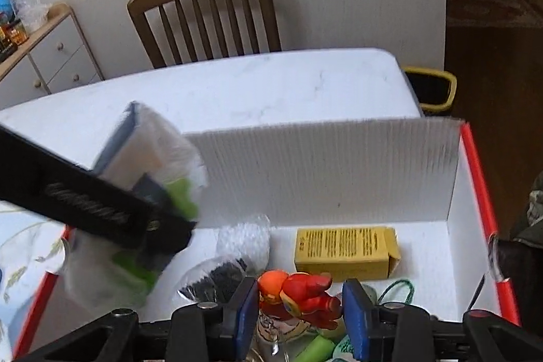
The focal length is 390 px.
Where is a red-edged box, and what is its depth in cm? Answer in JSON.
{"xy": [481, 181], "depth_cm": 20.9}
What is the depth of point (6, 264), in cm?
36.9
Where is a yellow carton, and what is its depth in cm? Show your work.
Pixel: (346, 252)
Opposite edges: (294, 256), (400, 252)
Apparent size = √((400 - 294)² + (256 - 252)²) = 106 px
True size ≈ 7.9 cm
Distance from the camera = focal length · true size / apparent size = 390 · 7.9 / 106 = 29.1 cm
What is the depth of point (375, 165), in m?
0.280
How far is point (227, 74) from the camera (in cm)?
55.0
